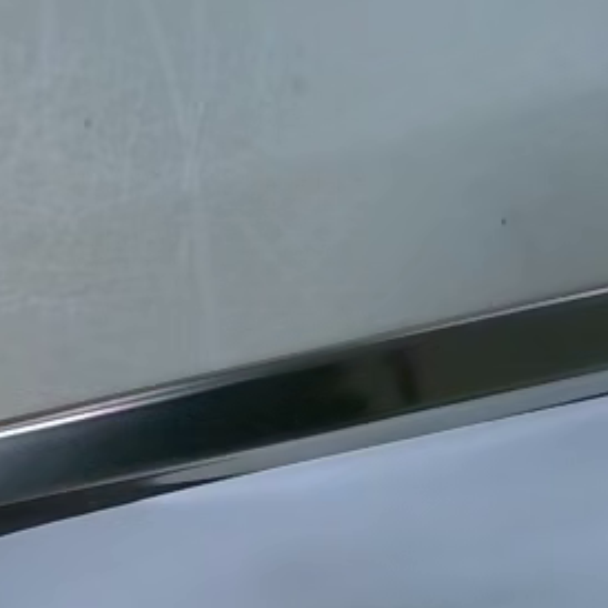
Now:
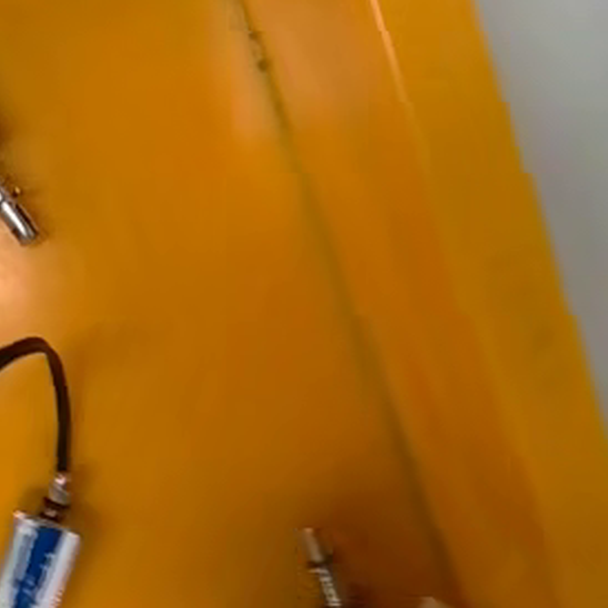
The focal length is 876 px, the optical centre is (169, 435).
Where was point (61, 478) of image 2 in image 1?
out of view
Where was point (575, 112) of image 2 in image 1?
out of view
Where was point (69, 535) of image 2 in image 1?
out of view
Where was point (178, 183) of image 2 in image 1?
out of view
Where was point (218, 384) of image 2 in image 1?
out of view
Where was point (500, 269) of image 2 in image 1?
out of view
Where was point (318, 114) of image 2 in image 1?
out of view
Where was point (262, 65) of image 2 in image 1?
out of view
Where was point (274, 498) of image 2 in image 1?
out of view
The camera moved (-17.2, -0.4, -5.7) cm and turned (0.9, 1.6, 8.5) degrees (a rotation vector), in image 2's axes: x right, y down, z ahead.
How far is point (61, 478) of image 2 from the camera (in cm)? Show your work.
Same point in image 1: out of view, so can't triangulate
Estimated depth ≈ 20.6 cm
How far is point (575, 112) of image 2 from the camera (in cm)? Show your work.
Same point in image 1: out of view, so can't triangulate
Estimated depth ≈ 19.7 cm
